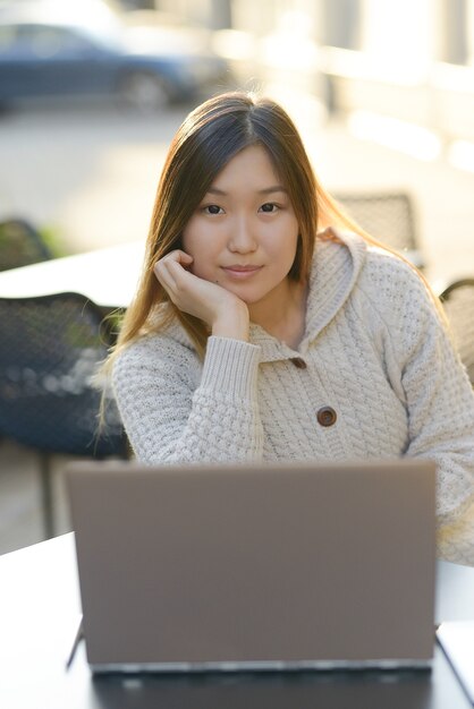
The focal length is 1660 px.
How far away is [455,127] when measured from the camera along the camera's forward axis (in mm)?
14424

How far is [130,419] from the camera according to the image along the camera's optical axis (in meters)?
2.39

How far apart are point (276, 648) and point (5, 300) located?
97.8 inches

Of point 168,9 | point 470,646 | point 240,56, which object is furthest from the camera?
point 168,9

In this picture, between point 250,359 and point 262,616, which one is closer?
point 262,616

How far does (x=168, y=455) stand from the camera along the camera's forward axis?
7.62 feet

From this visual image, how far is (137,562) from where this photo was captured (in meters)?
1.69

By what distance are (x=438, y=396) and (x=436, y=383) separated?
0.02 meters

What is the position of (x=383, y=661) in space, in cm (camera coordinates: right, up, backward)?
(16, -33, -177)

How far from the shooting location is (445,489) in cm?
243

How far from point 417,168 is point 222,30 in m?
10.9

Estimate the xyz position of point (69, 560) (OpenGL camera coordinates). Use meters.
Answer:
(-0.23, -0.28, -2.24)

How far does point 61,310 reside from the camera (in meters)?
4.04

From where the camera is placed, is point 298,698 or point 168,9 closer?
point 298,698

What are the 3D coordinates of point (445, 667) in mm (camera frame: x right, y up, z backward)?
(229, -345, -1824)

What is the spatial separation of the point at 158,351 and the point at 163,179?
259 millimetres

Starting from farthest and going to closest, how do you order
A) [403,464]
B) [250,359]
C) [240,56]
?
[240,56] > [250,359] > [403,464]

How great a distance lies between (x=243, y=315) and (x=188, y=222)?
16 centimetres

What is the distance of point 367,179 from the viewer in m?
12.7

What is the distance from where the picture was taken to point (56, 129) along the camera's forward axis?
18.5m

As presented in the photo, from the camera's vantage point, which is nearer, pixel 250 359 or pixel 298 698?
pixel 298 698

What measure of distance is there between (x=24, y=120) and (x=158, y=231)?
17.6 m

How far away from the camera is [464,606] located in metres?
2.01
